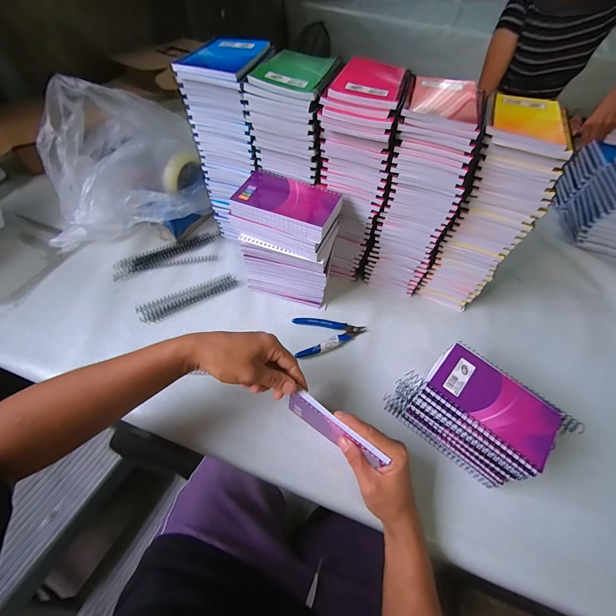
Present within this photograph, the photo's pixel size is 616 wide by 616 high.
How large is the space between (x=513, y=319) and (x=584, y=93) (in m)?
2.182

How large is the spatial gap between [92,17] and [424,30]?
175.5 cm

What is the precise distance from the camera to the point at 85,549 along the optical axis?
85.6 centimetres

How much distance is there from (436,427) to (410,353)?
12.8cm

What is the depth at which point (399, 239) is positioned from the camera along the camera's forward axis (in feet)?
1.453

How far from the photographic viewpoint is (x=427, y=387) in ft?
1.083

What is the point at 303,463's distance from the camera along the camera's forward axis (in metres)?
0.359

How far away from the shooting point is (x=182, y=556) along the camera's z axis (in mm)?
381

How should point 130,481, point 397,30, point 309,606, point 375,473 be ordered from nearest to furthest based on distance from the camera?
point 375,473, point 309,606, point 130,481, point 397,30

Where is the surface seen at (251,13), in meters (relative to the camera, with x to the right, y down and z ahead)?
(-0.299, -1.564, 1.517)

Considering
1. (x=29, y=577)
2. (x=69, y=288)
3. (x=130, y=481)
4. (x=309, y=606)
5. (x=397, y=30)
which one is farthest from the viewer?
(x=397, y=30)

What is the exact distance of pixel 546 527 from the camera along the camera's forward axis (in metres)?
0.345

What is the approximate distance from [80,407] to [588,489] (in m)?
0.585

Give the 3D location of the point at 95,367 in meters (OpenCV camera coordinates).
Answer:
(-0.207, 0.057, 0.277)

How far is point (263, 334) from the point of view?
1.060ft

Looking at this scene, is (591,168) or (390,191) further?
(591,168)

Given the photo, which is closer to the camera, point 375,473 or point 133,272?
point 375,473

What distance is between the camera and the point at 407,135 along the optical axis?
33.2 cm

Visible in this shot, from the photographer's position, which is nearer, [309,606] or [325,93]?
[325,93]

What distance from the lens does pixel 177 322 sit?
18.34 inches

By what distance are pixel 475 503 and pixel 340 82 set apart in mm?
538

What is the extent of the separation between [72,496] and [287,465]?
65.1 centimetres

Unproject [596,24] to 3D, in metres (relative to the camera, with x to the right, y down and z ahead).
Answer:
(0.869, -0.856, 0.862)
